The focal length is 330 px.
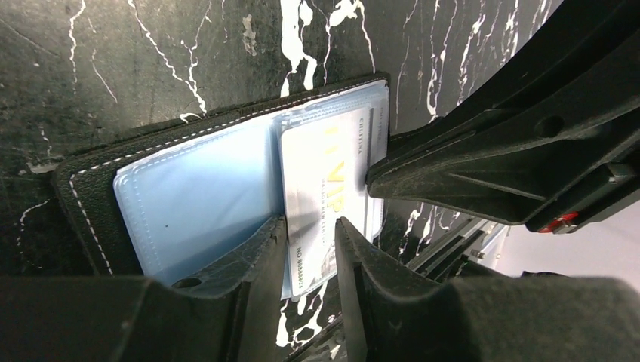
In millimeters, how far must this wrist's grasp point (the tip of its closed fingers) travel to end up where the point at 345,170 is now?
32

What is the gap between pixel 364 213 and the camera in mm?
184

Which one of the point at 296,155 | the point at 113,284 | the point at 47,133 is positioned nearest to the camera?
the point at 113,284

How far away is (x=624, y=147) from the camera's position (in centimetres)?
11.7

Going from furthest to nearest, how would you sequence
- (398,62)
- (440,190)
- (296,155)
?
1. (398,62)
2. (440,190)
3. (296,155)

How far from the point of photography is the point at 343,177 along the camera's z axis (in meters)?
0.16

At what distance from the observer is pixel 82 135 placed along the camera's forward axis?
8.7 cm

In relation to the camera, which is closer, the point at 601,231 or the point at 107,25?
the point at 107,25

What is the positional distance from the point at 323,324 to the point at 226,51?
17.8 cm

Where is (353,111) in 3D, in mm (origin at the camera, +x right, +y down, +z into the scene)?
(19, -34, 155)

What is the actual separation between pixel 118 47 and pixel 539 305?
0.345 feet

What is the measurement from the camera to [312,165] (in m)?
0.14

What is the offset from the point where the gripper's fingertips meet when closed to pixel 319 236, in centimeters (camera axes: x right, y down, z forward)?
(0.5, 0.8, 1.1)

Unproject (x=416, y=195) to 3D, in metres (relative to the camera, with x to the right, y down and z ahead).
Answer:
(0.053, 0.006, 0.167)

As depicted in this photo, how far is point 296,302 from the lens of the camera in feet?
0.61

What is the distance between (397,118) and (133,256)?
0.16 m

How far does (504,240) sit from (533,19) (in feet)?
1.39

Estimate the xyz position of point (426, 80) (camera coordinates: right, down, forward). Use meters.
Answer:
(0.076, -0.070, 0.219)

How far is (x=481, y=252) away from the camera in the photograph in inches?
18.36

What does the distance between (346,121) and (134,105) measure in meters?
0.09

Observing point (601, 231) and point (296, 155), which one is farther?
point (601, 231)

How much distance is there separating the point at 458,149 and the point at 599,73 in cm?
5.2

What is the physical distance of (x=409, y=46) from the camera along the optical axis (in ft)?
0.63

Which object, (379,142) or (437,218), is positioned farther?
(437,218)

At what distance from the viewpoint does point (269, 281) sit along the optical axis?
97 mm

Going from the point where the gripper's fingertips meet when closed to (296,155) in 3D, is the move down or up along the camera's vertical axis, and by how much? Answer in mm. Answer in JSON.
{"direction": "up", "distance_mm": 29}

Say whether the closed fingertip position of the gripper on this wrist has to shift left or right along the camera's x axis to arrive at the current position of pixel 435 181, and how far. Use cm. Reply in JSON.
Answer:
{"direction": "right", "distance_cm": 6.2}
